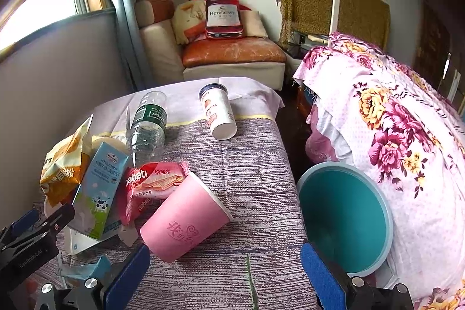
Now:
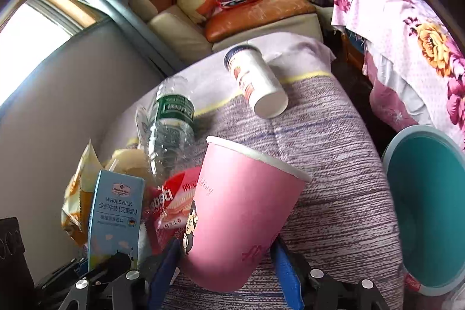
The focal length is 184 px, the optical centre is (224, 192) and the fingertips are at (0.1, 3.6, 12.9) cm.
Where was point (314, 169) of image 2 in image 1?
[245, 176]
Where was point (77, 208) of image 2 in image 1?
[74, 163]
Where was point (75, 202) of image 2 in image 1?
[72, 158]
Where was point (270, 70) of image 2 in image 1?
[230, 107]
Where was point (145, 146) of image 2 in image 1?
[129, 138]
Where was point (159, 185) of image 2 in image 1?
[137, 167]
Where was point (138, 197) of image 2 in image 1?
[122, 165]
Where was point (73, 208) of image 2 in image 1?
[69, 163]
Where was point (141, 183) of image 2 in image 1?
[126, 158]
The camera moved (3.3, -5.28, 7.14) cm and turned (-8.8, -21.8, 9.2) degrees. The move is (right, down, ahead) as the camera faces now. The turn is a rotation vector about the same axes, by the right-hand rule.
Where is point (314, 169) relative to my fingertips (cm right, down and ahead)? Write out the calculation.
In image 1: (245, 176)
Lens distortion: small
Corrected for the turn = (245, 176) rotated by (8.8, 21.8, -9.2) degrees = (319, 133)
Shift in y = 133 - 169 = -36 px
Pixels from centre = 133 - 192 = -59 px
Depth = (focal length · move down - pixels from centre · move ahead) / shift = (184 · (-5.28) - (-59) · 7.14) / (-36) = (-971.52 - (-421.26)) / (-36) = -550.26 / (-36) = 15.3 cm
Right of the camera ≈ 8.2 cm
Down from the camera ≈ -2.1 cm
Offset = (right, down, depth) - fingertips = (8.2, -2.1, 15.3) - (0.1, 3.6, 12.9) = (8.1, -5.7, 2.4) cm
Is that point where the fingertips would close? no
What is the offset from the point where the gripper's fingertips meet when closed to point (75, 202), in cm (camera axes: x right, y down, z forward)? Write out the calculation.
In image 1: (72, 158)
Lens distortion: too large to triangulate
Depth ≈ 14.7 cm
Right of the camera ≈ -15.9 cm
Down from the camera ≈ 1.0 cm
Offset = (right, down, depth) - fingertips = (-15.9, 1.0, 14.7) - (0.1, 3.6, 12.9) = (-16.0, -2.6, 1.8) cm
Is that point where the fingertips would close? no
